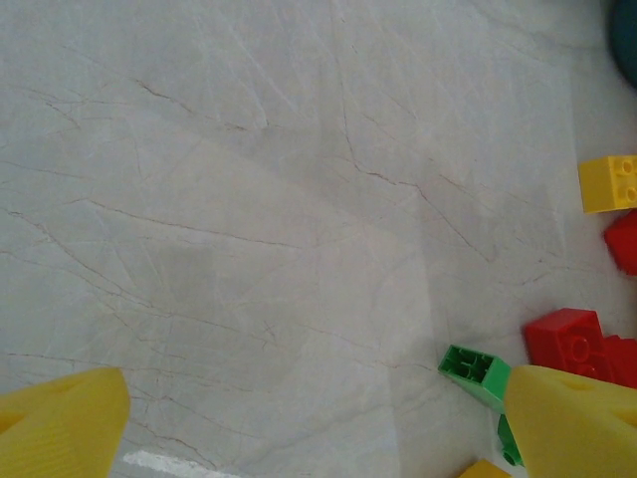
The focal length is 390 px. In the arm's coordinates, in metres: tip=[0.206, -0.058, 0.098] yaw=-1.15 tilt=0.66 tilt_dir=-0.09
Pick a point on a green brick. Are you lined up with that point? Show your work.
Green brick: pixel (479, 372)
Going straight down, the gripper lands at: (247, 341)
Gap right in the picture ≈ 0.106 m
Gap up in the picture ≈ -0.018 m
Picture right, in the arm's axes = (cos(yaw), sin(yaw)) = (cos(-1.15), sin(-1.15)) = (0.408, -0.913)
Picture up, in the arm's axes = (-sin(yaw), cos(yaw)) = (0.913, 0.408)
Move = gap right × picture right + gap up × picture up = 0.106 × (0.408, -0.913) + (-0.018) × (0.913, 0.408) = (0.027, -0.104) m
Target = tip + move = (0.206, -0.058) + (0.027, -0.104) = (0.233, -0.162) m
Length of the move = √(0.027² + (-0.104)²) = 0.107 m
Lined up (within 0.02 m)? 0.107 ≥ 0.02, so no
